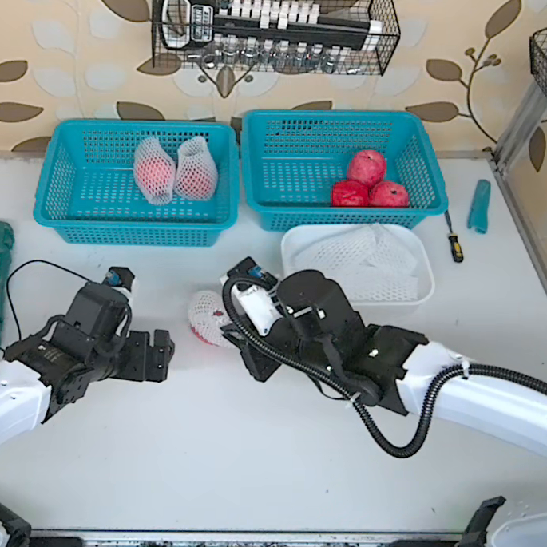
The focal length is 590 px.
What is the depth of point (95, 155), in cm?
118.8
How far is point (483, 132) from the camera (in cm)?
122.8
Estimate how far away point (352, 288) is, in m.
0.98
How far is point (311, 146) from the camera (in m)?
1.21
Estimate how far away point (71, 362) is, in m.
0.62
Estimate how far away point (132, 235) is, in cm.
104.1
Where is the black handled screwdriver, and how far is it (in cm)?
(457, 252), 106.2 cm
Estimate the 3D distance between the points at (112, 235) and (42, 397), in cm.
48.4
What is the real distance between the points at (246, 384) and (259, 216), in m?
0.40
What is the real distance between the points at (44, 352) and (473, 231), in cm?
84.4
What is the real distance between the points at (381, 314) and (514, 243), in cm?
32.9
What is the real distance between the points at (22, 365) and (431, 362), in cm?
40.7
